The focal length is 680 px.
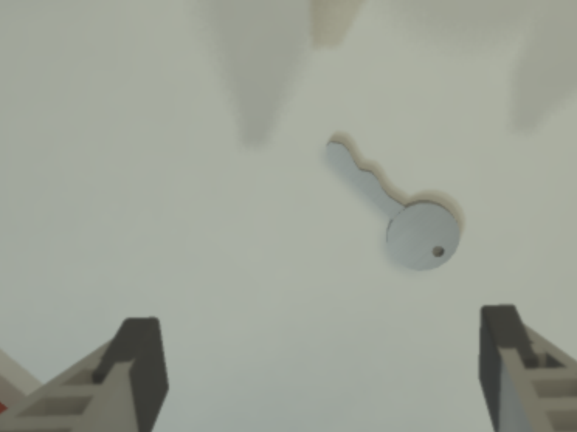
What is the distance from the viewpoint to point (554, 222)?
0.217m

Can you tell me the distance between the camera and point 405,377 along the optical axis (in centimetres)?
24.1

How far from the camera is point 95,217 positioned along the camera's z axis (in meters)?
0.226

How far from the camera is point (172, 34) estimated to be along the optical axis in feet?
0.666

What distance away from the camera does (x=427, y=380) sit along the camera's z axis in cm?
24.1

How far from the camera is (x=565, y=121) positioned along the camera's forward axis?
204mm

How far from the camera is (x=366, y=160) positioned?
213 mm

